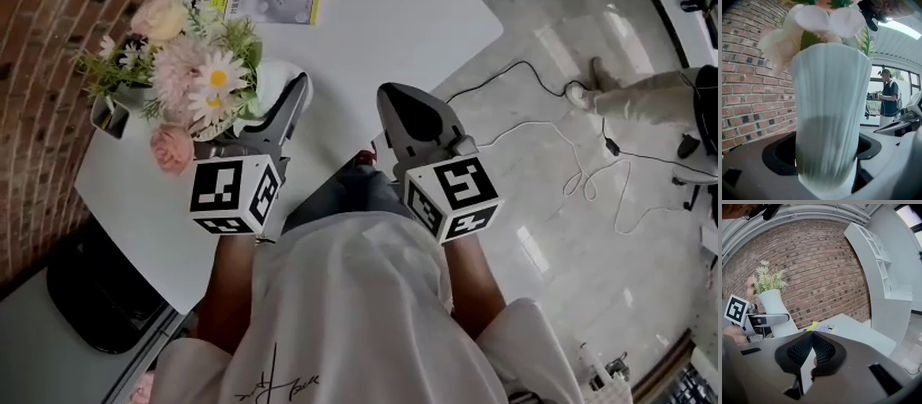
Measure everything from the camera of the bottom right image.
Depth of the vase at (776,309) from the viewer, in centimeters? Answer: 14.4 centimeters
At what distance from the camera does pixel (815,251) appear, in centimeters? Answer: 59.0 centimeters
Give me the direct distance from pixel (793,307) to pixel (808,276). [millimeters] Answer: 394 millimeters
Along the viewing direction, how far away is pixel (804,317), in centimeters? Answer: 65.3 centimeters
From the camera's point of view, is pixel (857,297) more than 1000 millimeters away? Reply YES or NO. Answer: NO
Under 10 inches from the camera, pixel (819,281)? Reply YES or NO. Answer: NO
